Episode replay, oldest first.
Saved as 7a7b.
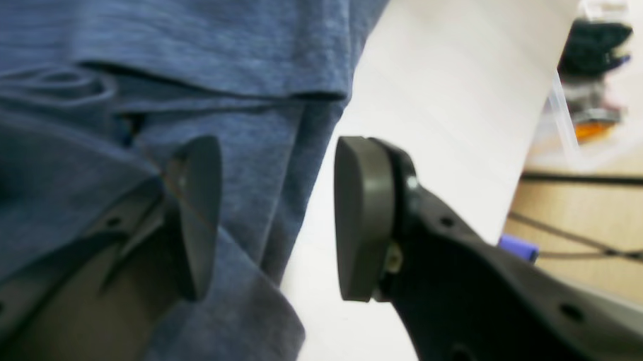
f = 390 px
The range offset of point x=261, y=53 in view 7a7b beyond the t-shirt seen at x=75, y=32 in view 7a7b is 0.022 m.
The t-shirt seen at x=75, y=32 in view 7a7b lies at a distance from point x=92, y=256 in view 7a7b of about 0.077 m.
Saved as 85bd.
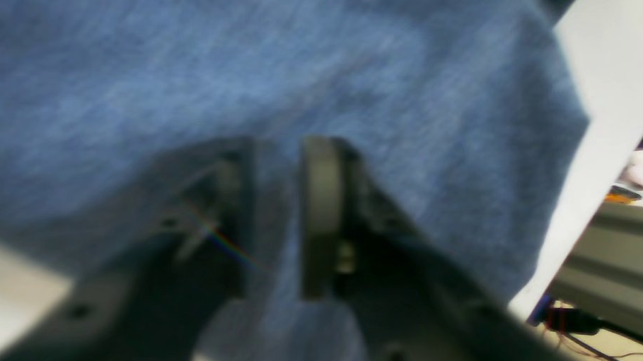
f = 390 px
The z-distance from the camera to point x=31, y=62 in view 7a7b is 0.098 m.
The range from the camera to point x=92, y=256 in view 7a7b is 0.067 m.
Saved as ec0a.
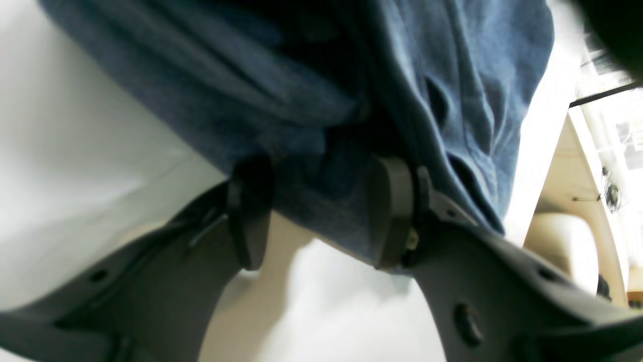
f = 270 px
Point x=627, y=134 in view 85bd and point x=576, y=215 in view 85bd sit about 0.048 m from each other.
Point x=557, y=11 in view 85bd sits 0.184 m from the camera.
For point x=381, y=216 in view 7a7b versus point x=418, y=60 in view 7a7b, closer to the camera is point x=381, y=216 in view 7a7b.
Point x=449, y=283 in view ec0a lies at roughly 0.076 m from the camera.
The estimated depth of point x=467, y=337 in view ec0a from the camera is 0.069 m.
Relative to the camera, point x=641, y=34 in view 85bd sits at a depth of 0.202 m.
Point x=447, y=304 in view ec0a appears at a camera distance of 0.077 m.
